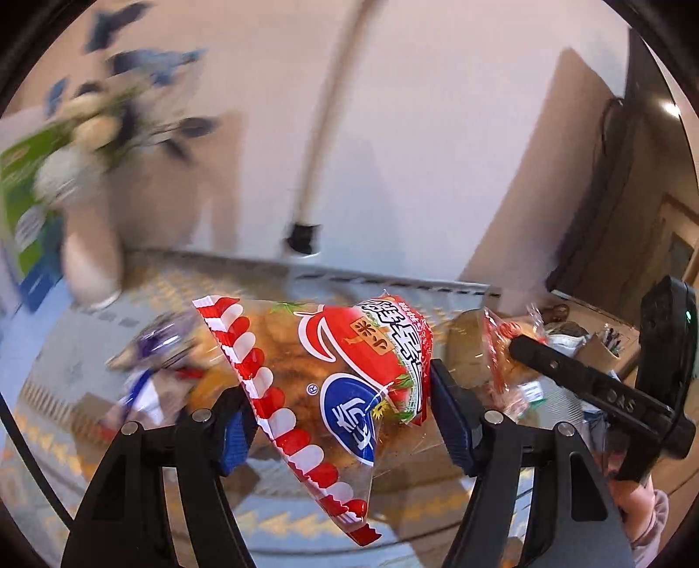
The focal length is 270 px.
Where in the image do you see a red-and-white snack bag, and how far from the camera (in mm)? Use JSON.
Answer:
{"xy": [332, 376], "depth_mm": 86}

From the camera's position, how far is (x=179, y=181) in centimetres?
29.2

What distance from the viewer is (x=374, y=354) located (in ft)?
0.317

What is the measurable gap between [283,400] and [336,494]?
1.43 inches

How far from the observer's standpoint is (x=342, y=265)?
399mm

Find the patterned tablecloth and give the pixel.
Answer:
(88,332)

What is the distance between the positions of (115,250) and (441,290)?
46.6 centimetres

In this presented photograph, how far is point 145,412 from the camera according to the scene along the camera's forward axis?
169 mm

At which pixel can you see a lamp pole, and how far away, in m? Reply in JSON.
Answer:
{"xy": [323, 131], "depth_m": 0.212}

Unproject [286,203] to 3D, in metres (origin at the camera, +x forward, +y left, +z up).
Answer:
(0.334, 0.078, 0.116)

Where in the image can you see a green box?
(22, 210)

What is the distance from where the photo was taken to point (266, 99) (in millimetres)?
248

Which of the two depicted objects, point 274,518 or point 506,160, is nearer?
point 274,518

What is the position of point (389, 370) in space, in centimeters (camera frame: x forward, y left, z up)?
(9.4, -1.6, -2.8)

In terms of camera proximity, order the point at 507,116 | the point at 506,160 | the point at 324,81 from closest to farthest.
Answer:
the point at 324,81 → the point at 507,116 → the point at 506,160

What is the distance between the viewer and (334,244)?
377mm

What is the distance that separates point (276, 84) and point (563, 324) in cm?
69.2

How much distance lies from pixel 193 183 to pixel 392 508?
45.0cm

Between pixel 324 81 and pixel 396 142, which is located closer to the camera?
pixel 324 81

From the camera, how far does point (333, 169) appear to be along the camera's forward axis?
0.313 metres

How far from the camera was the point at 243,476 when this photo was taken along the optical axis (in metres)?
0.192
